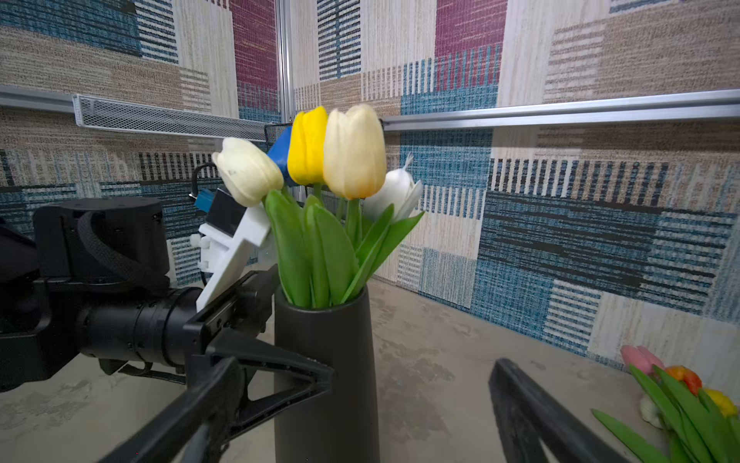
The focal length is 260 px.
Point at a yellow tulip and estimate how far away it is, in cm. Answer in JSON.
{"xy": [309, 124], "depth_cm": 15.4}
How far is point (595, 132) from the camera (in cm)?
42.1
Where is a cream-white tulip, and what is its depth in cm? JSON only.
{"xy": [399, 191], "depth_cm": 17.8}
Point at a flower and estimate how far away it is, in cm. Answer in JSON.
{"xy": [355, 143], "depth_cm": 12.7}
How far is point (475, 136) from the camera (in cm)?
53.5
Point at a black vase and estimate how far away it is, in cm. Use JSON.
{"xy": [327, 430], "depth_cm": 18.3}
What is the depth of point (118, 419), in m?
0.33
